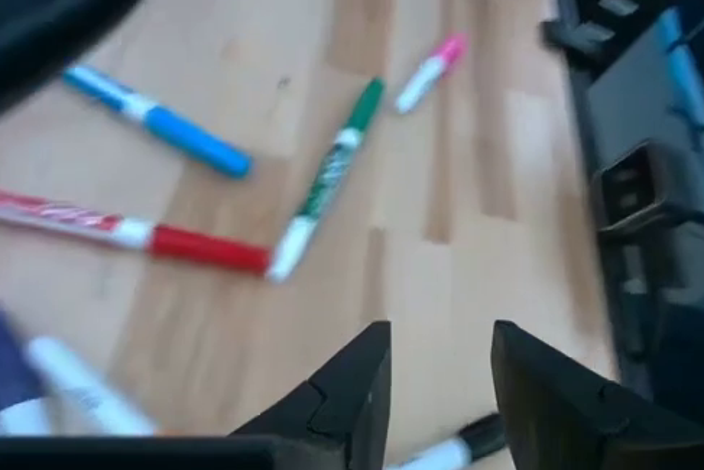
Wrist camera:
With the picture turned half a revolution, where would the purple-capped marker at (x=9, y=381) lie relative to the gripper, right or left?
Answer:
Right.
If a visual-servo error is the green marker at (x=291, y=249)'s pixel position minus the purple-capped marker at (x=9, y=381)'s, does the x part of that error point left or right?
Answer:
Right.
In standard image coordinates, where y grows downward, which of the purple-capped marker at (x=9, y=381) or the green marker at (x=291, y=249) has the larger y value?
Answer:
The purple-capped marker.
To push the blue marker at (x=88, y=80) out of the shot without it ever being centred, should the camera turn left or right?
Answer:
Right.
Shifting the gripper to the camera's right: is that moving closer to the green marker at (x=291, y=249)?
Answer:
No.
